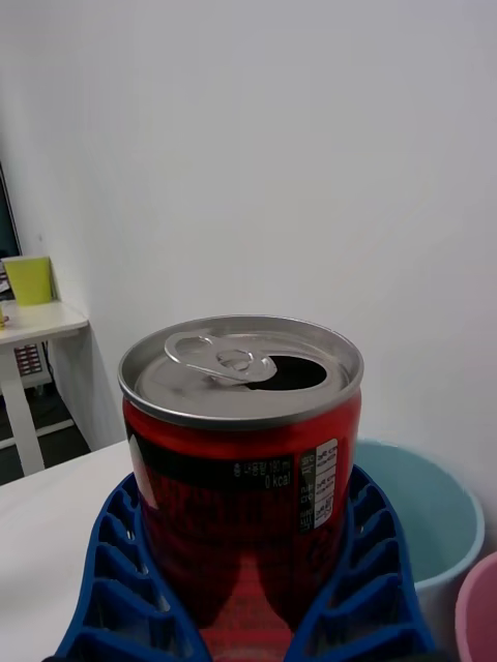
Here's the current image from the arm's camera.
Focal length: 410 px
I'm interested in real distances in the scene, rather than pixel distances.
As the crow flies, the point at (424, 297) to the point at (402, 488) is 173 millimetres.
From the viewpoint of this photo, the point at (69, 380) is 2401 millimetres away.
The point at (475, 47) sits 260 millimetres from the camera.
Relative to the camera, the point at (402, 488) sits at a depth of 365 millimetres.
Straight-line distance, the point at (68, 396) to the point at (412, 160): 2718 millimetres.
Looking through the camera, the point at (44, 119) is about 1387 millimetres away.
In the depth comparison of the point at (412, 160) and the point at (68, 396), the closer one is the point at (412, 160).
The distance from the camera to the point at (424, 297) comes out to 333 millimetres.
